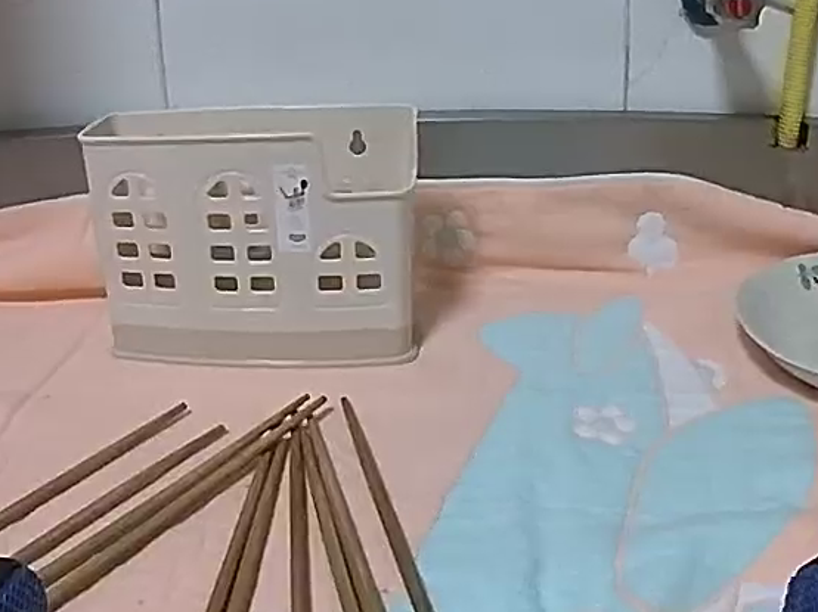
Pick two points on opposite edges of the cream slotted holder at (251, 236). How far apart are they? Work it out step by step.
True span ≈ 19.2 cm
Opposite edges: (96, 240), (412, 235)
Span in pixels = √((412 - 96)² + (240 - 235)²) = 316 px
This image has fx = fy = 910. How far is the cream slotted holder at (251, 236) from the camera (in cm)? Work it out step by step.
Distance from the camera = focal length × true span / span in pixels = 910 × 19.2 / 316 = 55.3 cm
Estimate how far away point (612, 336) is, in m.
0.576
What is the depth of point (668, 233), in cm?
63.2
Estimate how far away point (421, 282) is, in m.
0.644
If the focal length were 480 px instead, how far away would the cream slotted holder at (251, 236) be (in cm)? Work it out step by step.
Distance from the camera = focal length × true span / span in pixels = 480 × 19.2 / 316 = 29.2 cm
